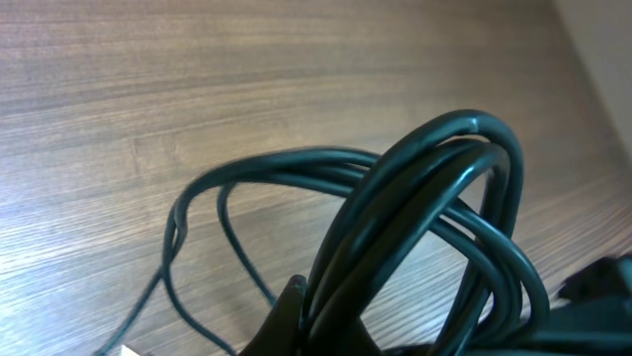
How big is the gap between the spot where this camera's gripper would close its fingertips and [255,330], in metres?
0.260

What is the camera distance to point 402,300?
0.393 m

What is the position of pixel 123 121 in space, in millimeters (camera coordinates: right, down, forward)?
(-195, -59, 322)

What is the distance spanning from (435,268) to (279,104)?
0.970 ft

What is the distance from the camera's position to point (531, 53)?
667 millimetres

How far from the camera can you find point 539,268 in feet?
1.655

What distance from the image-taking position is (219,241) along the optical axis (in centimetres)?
32.8

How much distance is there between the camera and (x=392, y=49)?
0.503 m

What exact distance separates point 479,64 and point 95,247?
0.641 meters

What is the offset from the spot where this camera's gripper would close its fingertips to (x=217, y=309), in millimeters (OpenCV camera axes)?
(-95, 93, 216)

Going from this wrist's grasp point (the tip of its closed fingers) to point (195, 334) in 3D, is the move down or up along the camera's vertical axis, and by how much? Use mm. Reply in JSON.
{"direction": "down", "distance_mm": 112}

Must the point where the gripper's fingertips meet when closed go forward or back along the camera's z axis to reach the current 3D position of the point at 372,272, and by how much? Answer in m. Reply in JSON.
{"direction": "back", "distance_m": 0.024}

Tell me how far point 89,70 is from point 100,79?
0.044ft

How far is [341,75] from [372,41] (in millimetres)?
95

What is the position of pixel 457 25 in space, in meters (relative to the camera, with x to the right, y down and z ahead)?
(0.262, -0.285, 0.589)

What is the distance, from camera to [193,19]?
0.382m

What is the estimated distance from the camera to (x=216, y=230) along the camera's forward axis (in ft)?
1.081

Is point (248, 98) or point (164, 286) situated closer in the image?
point (164, 286)

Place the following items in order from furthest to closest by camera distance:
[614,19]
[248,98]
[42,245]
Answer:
1. [614,19]
2. [248,98]
3. [42,245]

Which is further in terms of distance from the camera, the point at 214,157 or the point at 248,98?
the point at 248,98

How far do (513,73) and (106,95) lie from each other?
67.7 cm

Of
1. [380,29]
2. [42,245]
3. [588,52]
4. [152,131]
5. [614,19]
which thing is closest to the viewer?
[42,245]

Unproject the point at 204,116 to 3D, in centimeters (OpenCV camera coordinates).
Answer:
(-12.5, -7.0, 35.7)

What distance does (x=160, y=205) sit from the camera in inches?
12.40

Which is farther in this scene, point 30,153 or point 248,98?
point 248,98

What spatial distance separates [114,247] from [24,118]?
0.144 m

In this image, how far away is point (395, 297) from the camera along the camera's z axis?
39.1cm
